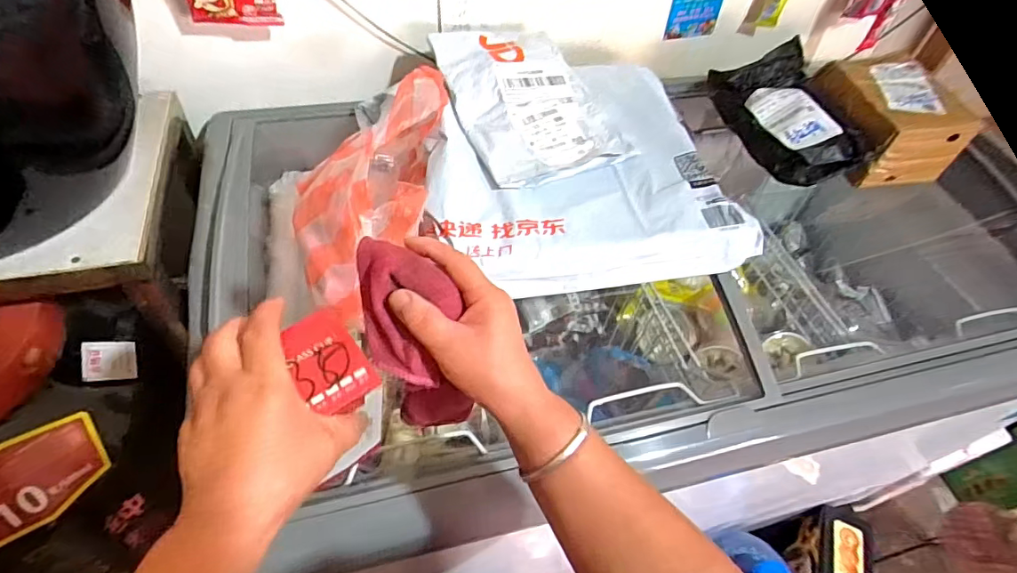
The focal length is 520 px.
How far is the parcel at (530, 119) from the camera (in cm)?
67.3
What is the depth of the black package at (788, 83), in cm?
76.0
